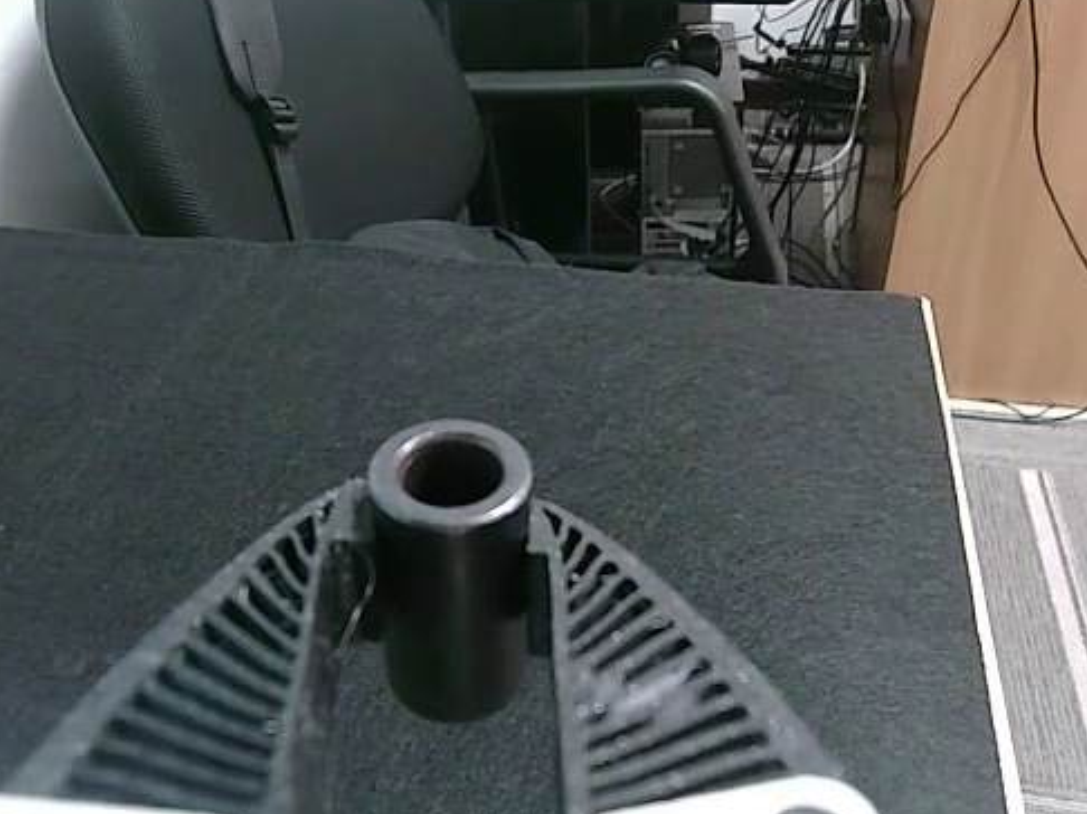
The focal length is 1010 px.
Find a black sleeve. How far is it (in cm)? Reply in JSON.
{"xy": [450, 575], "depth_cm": 11.9}
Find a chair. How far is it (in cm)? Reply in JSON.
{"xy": [251, 41], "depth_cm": 77.2}
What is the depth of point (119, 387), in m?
0.42
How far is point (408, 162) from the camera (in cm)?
95.9
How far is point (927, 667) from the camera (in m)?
0.31
